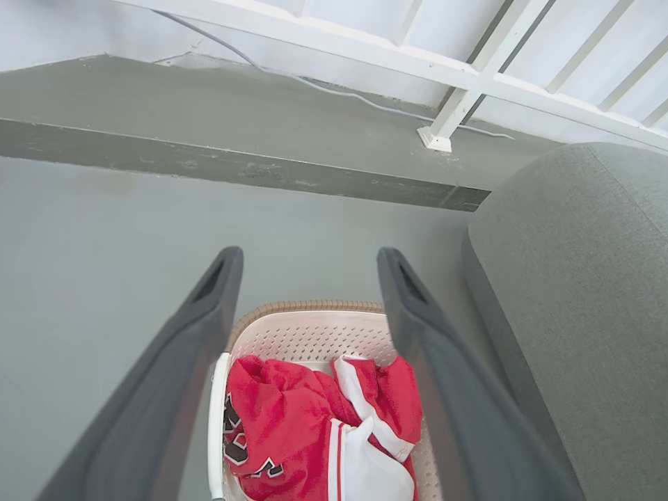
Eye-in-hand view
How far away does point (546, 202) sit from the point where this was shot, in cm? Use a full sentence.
The range from the camera to point (546, 202) is 49.2 centimetres.
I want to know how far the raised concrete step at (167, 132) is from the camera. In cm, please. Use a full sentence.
Along the camera's viewing axis, the raised concrete step at (167, 132) is 54.5 centimetres out.
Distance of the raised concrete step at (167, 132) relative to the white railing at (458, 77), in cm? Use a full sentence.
A straight line from the white railing at (458, 77) to the raised concrete step at (167, 132) would be 57.1 centimetres long.
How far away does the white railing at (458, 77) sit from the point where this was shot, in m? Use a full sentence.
In this image, the depth of the white railing at (458, 77) is roughly 0.696 metres.
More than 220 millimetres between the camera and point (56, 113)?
Yep.
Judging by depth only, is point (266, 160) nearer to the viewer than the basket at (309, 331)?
Nope.
